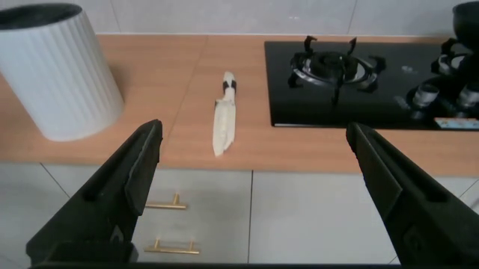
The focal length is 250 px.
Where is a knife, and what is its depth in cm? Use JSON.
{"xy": [224, 116], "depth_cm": 48.1}
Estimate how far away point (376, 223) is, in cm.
59.2
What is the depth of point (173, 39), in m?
0.81
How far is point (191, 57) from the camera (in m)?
0.71
